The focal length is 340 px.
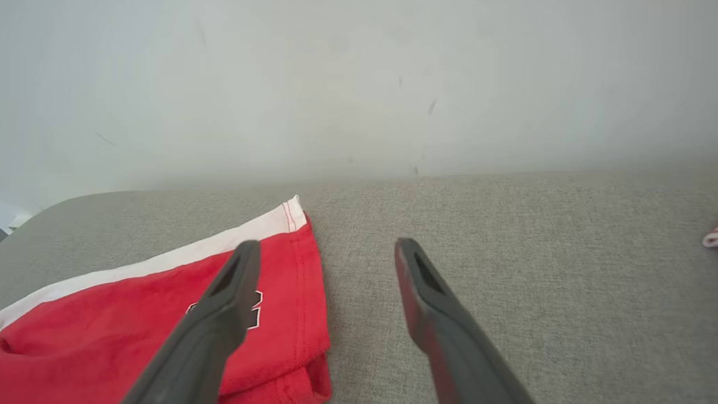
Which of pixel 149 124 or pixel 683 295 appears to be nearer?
pixel 683 295

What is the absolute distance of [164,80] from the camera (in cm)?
41.7

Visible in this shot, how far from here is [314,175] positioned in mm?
468

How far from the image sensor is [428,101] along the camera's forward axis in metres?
0.363

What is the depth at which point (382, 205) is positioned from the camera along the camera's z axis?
10.03 inches

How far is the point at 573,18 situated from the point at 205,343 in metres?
0.351

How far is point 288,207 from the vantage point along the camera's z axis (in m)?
0.261

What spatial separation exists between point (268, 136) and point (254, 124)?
22 mm

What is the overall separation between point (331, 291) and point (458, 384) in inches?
5.65

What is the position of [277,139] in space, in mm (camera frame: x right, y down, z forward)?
(-106, -81, 442)

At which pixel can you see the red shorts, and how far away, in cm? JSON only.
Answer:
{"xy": [68, 353], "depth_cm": 17.8}

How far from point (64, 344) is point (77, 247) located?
14.6 cm

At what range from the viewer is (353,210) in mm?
255

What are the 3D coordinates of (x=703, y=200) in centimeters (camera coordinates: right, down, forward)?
(20.7, -0.1, 20.9)

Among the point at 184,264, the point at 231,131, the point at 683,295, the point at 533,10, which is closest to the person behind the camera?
the point at 683,295

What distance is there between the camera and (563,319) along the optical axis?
0.167m

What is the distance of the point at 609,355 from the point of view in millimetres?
151

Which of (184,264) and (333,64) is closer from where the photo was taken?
(184,264)
